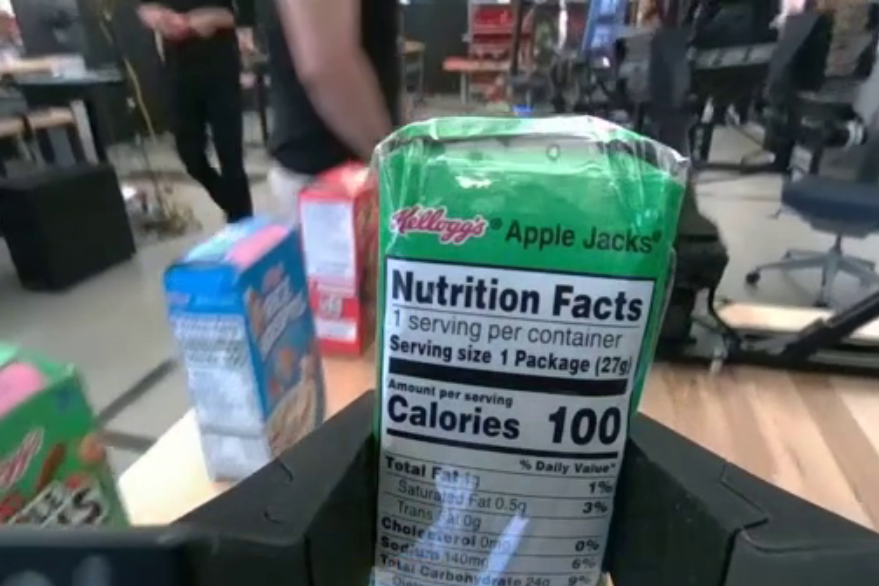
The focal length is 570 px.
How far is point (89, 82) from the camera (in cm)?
380.9
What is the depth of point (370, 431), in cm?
8.6
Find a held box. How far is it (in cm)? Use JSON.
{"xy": [520, 349], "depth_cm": 7.7}
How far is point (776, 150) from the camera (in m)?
1.620
